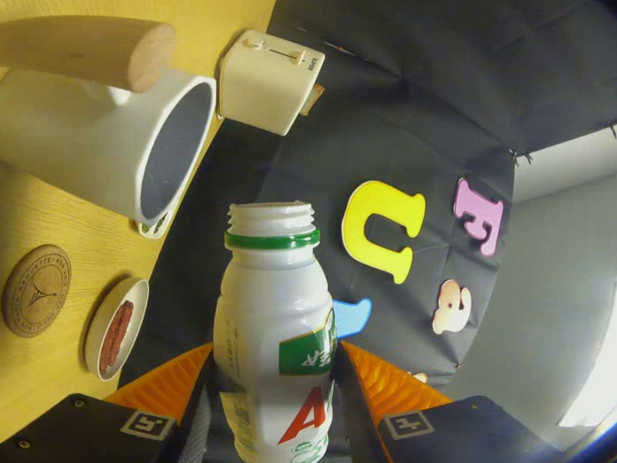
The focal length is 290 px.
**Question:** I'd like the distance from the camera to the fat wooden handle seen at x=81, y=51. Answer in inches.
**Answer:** 1.6 inches

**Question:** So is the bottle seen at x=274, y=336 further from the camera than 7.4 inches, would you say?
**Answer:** nope

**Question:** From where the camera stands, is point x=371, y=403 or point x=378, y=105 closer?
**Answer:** point x=371, y=403

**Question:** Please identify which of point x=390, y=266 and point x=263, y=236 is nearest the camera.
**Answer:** point x=263, y=236

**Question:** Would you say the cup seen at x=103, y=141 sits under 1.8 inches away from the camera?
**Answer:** nope

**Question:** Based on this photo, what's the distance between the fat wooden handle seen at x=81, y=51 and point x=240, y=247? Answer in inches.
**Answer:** 3.7 inches

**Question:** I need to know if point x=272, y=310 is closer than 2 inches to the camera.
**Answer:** nope

